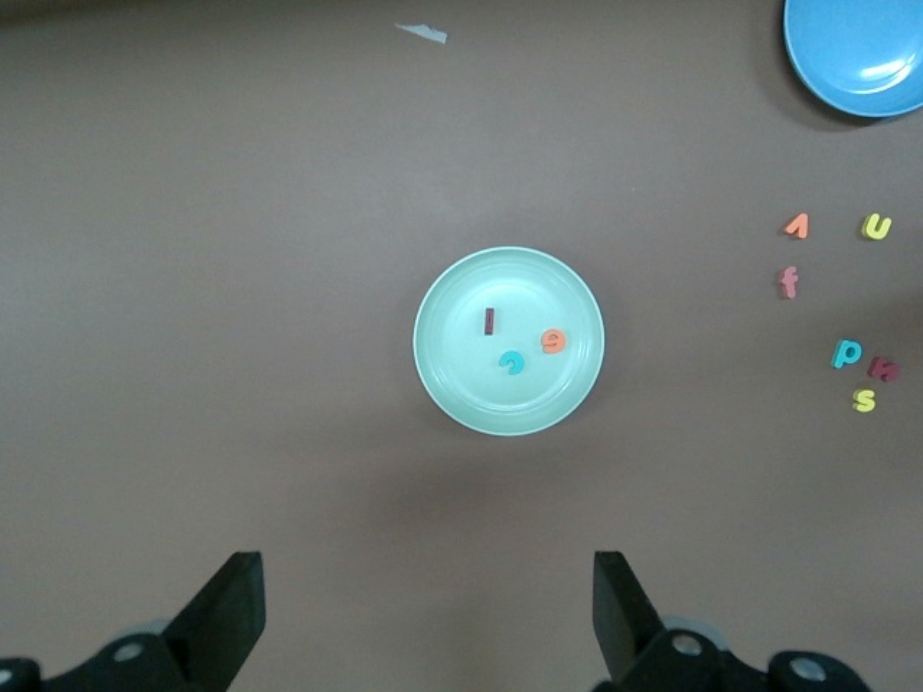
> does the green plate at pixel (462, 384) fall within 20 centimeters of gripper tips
No
